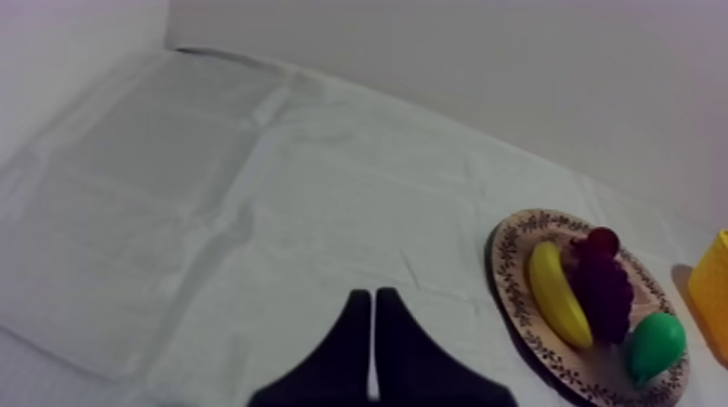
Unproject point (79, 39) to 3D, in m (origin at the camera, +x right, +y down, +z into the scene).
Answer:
(-0.372, -0.219, 0.422)

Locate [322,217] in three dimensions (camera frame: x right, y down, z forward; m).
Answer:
(-0.042, 0.010, 0.423)

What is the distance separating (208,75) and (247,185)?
252 millimetres

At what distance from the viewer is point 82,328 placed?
0.259m

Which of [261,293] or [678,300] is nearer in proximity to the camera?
[261,293]

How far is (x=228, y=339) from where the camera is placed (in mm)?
294

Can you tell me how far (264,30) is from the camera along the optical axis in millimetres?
620

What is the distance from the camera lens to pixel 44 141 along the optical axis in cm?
38.6

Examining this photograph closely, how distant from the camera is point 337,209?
0.439 meters

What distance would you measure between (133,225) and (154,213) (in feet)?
0.081

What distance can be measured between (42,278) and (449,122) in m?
0.596

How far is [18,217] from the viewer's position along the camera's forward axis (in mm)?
308

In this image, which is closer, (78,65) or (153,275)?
(153,275)

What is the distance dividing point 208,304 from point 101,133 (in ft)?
0.898

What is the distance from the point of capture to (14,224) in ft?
0.984

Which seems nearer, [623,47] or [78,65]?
[78,65]

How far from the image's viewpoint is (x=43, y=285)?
270 mm

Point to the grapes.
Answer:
[606,289]
